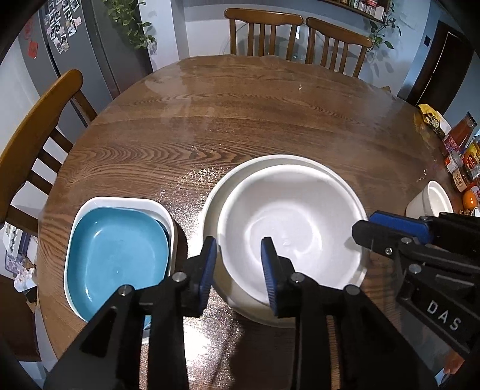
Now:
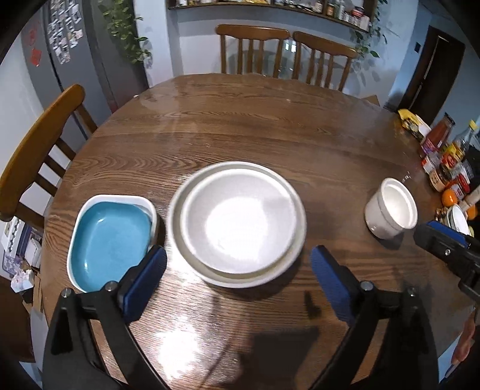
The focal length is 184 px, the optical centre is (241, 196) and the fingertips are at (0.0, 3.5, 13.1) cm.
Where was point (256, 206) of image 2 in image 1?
[309, 212]
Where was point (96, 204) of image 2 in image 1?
[92, 210]
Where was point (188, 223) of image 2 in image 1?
[226, 233]
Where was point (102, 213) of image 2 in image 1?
[101, 221]
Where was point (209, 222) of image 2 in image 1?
[249, 231]
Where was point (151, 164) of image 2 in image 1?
[162, 156]
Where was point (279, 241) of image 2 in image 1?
[341, 258]
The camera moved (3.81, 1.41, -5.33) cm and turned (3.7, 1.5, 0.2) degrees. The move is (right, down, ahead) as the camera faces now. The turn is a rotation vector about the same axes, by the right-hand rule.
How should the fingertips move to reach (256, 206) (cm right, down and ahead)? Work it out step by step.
Same point in image 1: (309, 212)
Lens distortion: small
With the camera's turn undone = (309, 212) rotated by (-3.7, -1.5, -0.2) degrees = (304, 224)
Parallax in x = 304 - 256 = 48 px
Pixels from centre = 304 - 241 = 63 px
Depth = (focal length × move right - pixels from centre × move ahead) / parallax = (184 × 3.81 - 63 × (-5.33)) / 48 = (701.04 - (-335.79)) / 48 = 1036.83 / 48 = 21.6 cm
Right of the camera = (x - centre x) × depth / focal length = (256 - 241) × 21.6 / 184 = 1.8 cm
Down from the camera = (y - centre y) × depth / focal length = (206 - 196) × 21.6 / 184 = 1.2 cm
Offset = (right, down, depth) - fingertips = (1.8, 1.2, 21.6) - (0.0, 3.5, 13.1) = (1.8, -2.3, 8.5) cm
Between the fingers? no
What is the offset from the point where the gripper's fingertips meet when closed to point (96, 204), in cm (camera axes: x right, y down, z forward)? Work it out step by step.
Same point in image 1: (92, 210)
Lens distortion: large, but it mostly cancels out here
With the camera's turn undone = (92, 210) rotated by (-3.7, -1.5, -0.2) degrees = (83, 223)
Parallax in y = 223 - 204 = 19 px
Pixels from centre = 223 - 196 = 27 px
Depth = (focal length × move down - pixels from centre × move ahead) / parallax = (184 × 1.41 - 27 × (-5.33)) / 19 = (259.44 - (-143.91)) / 19 = 403.35 / 19 = 21.2 cm
Right of the camera ≈ -21.6 cm
Down from the camera ≈ 1.2 cm
Offset = (right, down, depth) - fingertips = (-21.6, 1.2, 21.2) - (0.0, 3.5, 13.1) = (-21.6, -2.3, 8.1) cm
Between the fingers? no
